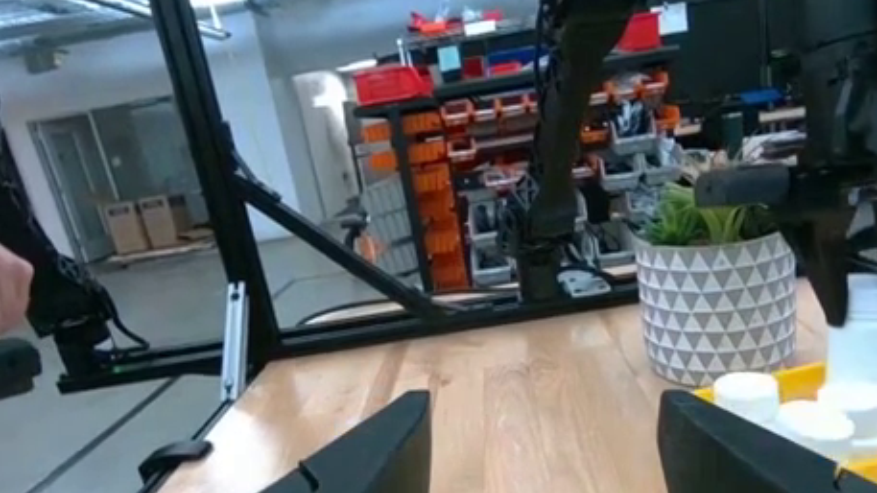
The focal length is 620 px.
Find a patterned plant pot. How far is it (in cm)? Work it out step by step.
Position in the image: (716, 288)
Edge pixels: (644, 314), (796, 308)
Size in pixels = √((796 − 644)² + (314 − 308)²) = 152 px
Actual size ≈ 12.4 cm
Depth = focal length × actual size / size in pixels = 620 × 12.4 / 152 = 50.6 cm
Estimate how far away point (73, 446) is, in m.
2.669
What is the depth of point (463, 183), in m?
2.527
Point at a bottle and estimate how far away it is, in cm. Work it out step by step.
Position in the image: (866, 352)
Edge pixels: (863, 381), (873, 274)
Size in pixels = √((873 − 863)² + (381 − 274)²) = 107 px
Actual size ≈ 6.3 cm
Depth = focal length × actual size / size in pixels = 620 × 6.3 / 107 = 36.5 cm
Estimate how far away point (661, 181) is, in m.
2.091
